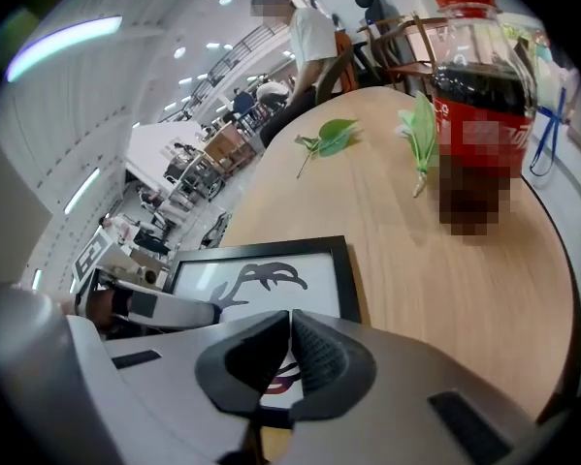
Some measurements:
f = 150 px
The surface at (x=321, y=187) lies at a distance from the surface at (x=286, y=185) of about 3 in.
The estimated depth of the surface at (x=386, y=310) from the camera is 4 in.
From the camera, the surface at (x=208, y=239) is more distant than the surface at (x=321, y=187) by 44 in.
